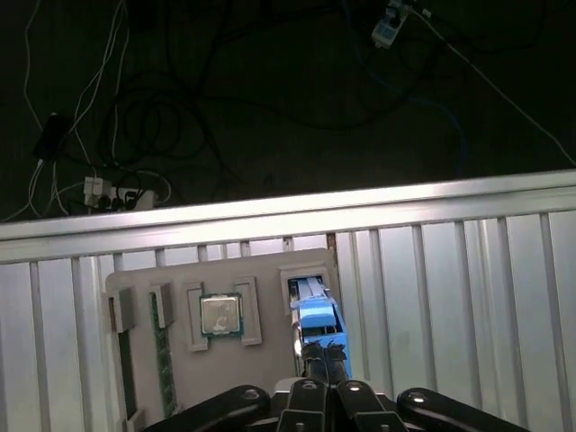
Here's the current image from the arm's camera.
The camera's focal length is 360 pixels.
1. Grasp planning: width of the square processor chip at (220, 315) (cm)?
3.6 cm.
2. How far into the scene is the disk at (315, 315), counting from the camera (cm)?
16.6 cm.
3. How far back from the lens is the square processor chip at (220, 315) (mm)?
307 mm.
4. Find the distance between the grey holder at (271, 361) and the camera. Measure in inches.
12.5 in.
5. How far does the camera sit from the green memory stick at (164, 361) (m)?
0.302 m.
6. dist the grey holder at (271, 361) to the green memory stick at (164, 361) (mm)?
92 mm.
